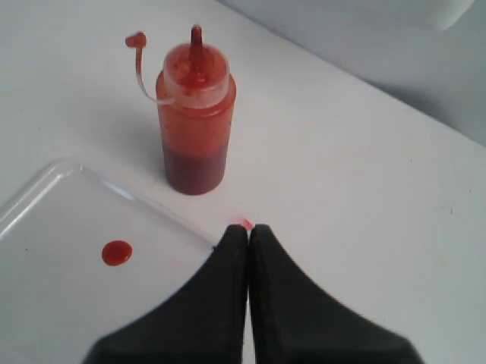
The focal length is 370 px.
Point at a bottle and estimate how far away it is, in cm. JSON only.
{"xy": [194, 86], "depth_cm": 29.3}
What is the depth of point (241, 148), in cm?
47.3
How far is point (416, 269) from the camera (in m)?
0.423
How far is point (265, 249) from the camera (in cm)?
9.8
